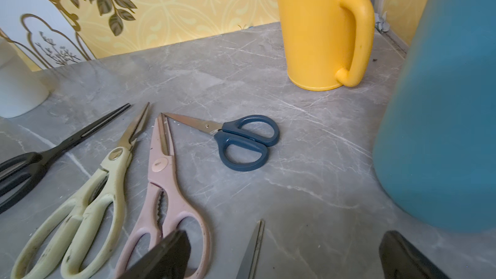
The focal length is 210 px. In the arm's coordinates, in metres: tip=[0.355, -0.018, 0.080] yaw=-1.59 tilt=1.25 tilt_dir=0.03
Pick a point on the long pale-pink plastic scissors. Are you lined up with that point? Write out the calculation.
Long pale-pink plastic scissors: pixel (161, 159)
Going straight down, the gripper lands at: (294, 278)
Gap right in the image ≈ -0.142 m
Gap up in the image ≈ 0.103 m
Image right, in the arm's axes = (cos(yaw), sin(yaw)) = (cos(-1.59), sin(-1.59)) = (-0.019, -1.000)
Image up, in the arm's axes = (-sin(yaw), cos(yaw)) = (1.000, -0.019)
Move = gap right * image right + gap up * image up = -0.142 * (-0.019, -1.000) + 0.103 * (1.000, -0.019) = (0.106, 0.140) m
New position = tip + move = (0.355, -0.018) + (0.106, 0.140) = (0.461, 0.122) m
Length of the move = sqrt(0.106^2 + 0.140^2) = 0.176 m
Lined up (within 0.02 m)? 0.176 >= 0.02, so no
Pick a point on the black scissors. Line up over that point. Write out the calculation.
Black scissors: pixel (32, 163)
Going straight down, the gripper lands at: (294, 278)
Gap right in the image ≈ -0.307 m
Gap up in the image ≈ 0.109 m
Image right, in the arm's axes = (cos(yaw), sin(yaw)) = (cos(-1.59), sin(-1.59)) = (-0.019, -1.000)
Image up, in the arm's axes = (-sin(yaw), cos(yaw)) = (1.000, -0.019)
Move = gap right * image right + gap up * image up = -0.307 * (-0.019, -1.000) + 0.109 * (1.000, -0.019) = (0.115, 0.305) m
New position = tip + move = (0.355, -0.018) + (0.115, 0.305) = (0.470, 0.287) m
Length of the move = sqrt(0.115^2 + 0.305^2) = 0.326 m
Already lined up (within 0.02 m)? 0.326 >= 0.02, so no
